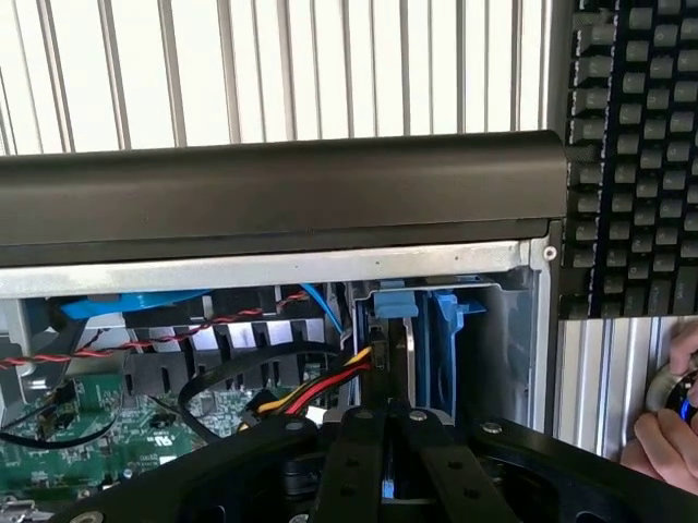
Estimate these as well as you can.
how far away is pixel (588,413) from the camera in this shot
361 mm

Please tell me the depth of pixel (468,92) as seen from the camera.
312 mm

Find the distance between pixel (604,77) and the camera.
274 mm

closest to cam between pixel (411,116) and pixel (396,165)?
Pixel (396,165)

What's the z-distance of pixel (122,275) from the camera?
149 mm

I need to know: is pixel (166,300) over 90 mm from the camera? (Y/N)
Y

